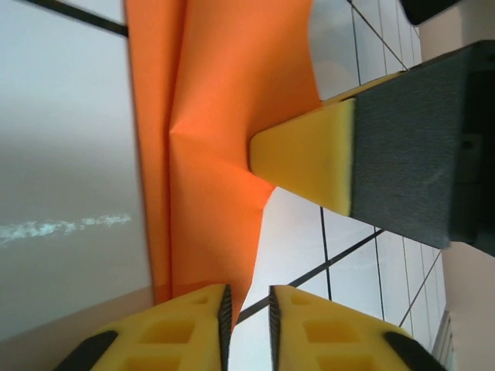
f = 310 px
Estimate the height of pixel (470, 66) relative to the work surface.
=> 3.1 inches.
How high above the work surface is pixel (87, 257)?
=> 0.0 inches.
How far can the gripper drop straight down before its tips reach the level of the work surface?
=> 0.8 inches.
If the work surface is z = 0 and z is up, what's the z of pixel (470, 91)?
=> 3.1 inches.
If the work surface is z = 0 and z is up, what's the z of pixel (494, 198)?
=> 3.2 inches.
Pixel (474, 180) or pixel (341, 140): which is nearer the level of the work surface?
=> Pixel (341, 140).
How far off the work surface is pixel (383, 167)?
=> 2.2 inches.
